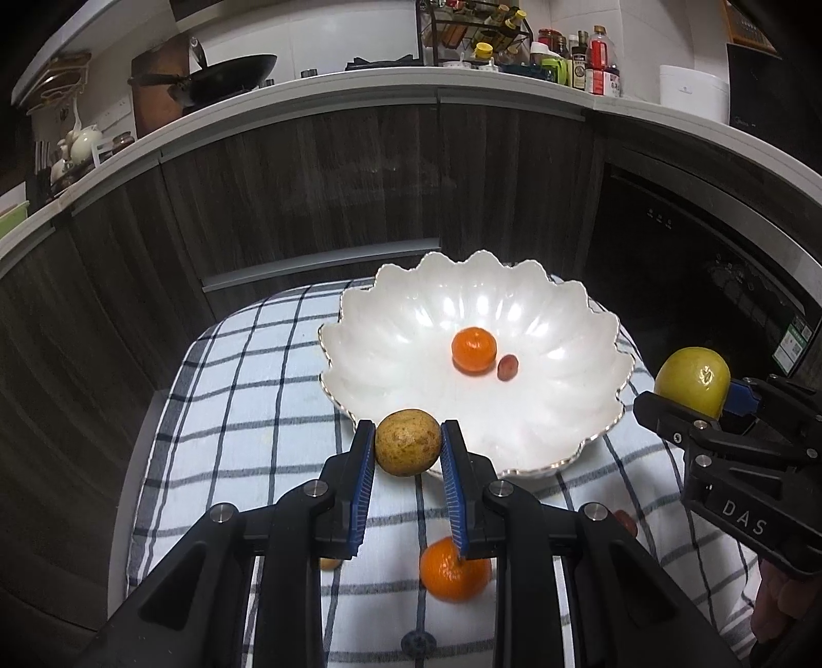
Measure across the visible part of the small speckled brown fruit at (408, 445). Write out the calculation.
Actual size ≈ 2.5 cm
Edge pixels: (408, 409), (408, 476)
Size in pixels = 476 - 409 = 67 px
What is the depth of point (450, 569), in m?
0.156
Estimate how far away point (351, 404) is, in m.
0.245
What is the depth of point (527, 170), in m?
0.590
